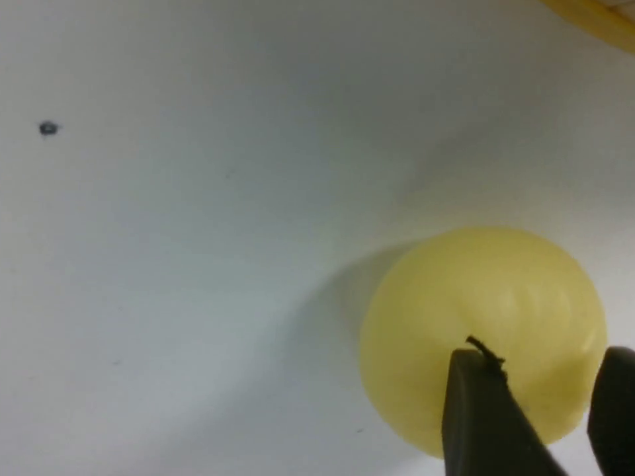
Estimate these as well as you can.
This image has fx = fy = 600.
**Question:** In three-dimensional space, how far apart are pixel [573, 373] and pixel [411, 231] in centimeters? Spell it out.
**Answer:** Five centimetres

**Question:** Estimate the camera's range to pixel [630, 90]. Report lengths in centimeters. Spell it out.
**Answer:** Fourteen centimetres

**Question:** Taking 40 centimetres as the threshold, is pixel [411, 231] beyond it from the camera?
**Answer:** No

